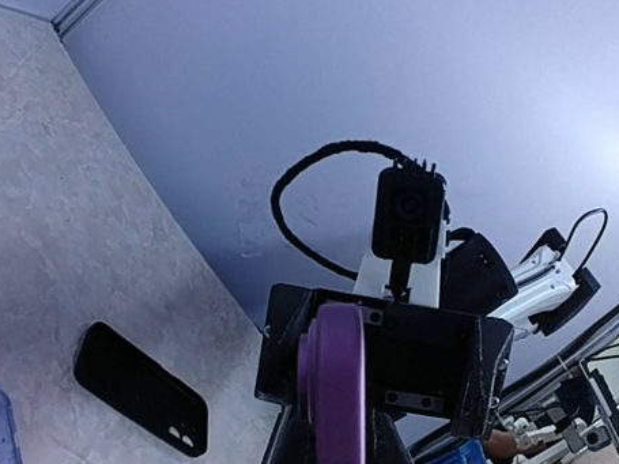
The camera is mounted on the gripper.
Prompt: Estimate the distance between the camera and the point at (146, 93). I need it in millimetres.
Response: Somewhere near 761 millimetres.

Prompt: Estimate the distance between the camera and the point at (336, 320). I need it in millimetres.
Response: Somewhere near 80 millimetres.

Prompt: Estimate the distance between the camera and the point at (129, 172). I need it in millimetres.
Response: Somewhere near 670 millimetres.

Prompt: Estimate the distance between the camera and the point at (180, 283). I need it in millimetres.
Response: Somewhere near 612 millimetres.

Prompt: Estimate the distance between the camera and the point at (358, 460). I need it in millimetres.
Response: Somewhere near 69 millimetres.

Prompt: Estimate the distance between the camera and the point at (576, 140). I need it in millimetres.
Response: Somewhere near 688 millimetres.

Prompt: The point at (0, 70) is how far from the camera (millimetres)?
Response: 488 millimetres, roughly.

